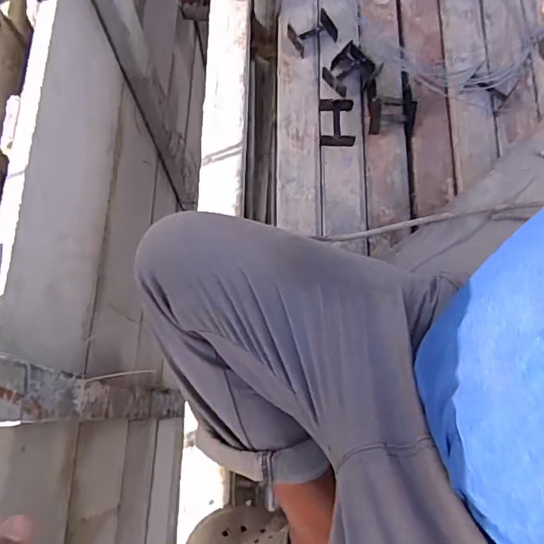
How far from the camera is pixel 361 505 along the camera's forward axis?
1.392 ft

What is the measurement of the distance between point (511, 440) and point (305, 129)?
0.702 meters

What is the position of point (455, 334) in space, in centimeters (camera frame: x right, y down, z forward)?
(15.3, 5.2, 42.2)

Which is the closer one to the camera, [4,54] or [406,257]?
[406,257]

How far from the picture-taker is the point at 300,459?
596 millimetres

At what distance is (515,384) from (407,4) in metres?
0.932

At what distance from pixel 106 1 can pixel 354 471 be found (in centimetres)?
96.0

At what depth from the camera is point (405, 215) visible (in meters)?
0.903

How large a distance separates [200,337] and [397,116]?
23.99 inches

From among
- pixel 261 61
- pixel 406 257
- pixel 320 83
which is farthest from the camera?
pixel 261 61

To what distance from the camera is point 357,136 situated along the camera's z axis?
925 millimetres

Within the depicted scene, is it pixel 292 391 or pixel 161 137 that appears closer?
pixel 292 391

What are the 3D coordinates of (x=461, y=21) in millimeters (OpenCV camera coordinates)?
(380, -502, 1019)

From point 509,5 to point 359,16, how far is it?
0.308 meters

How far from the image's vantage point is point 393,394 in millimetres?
474

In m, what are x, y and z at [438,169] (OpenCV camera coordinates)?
(0.305, -0.187, 0.930)

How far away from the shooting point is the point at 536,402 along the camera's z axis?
334 mm

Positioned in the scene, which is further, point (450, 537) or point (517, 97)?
point (517, 97)

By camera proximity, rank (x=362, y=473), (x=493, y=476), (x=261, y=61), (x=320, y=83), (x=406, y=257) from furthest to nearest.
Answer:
(x=261, y=61)
(x=320, y=83)
(x=406, y=257)
(x=362, y=473)
(x=493, y=476)

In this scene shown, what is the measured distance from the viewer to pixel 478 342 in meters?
0.388

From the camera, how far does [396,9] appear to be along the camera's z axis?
1.027m

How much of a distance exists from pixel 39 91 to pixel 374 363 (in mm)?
664

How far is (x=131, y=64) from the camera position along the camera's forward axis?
3.794ft
